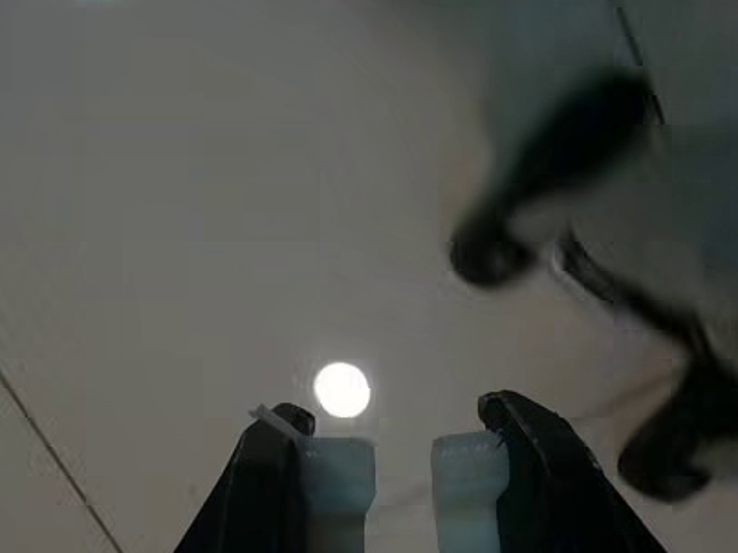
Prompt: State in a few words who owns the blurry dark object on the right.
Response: Can't tell from a photo.

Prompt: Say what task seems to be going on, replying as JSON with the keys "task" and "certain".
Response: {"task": "unclear; an open gripper is pointed at a smooth surface near some blurry dark objects", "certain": false}

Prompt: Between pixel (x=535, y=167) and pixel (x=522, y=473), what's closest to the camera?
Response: pixel (x=522, y=473)

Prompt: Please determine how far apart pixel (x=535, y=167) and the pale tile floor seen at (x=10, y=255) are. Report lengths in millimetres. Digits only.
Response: 447

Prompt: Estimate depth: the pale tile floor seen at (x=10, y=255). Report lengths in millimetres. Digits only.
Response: 625

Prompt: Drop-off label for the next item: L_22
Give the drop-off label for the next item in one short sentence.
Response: The drop-off label is L_22.

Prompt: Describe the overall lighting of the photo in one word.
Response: Dim

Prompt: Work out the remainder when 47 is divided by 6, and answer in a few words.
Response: The remainder is 5.

